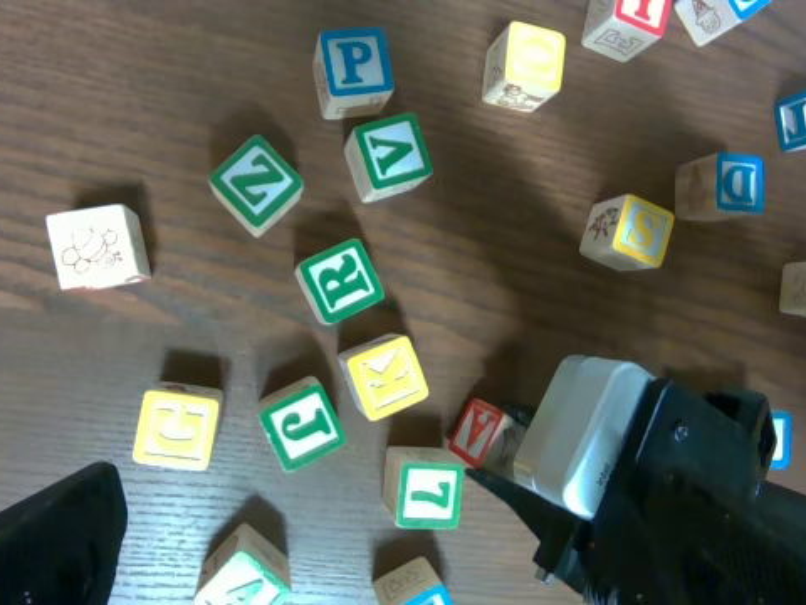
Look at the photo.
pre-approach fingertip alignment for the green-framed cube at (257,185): Left 2.1 in, up 0.6 in
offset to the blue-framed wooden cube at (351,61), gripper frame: Left 0.5 in, up 2.4 in, forward 7.7 in
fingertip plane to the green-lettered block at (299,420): 4.7 in
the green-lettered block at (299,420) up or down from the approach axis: Down
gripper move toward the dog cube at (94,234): Left 4.5 in, up 0.0 in, forward 5.4 in
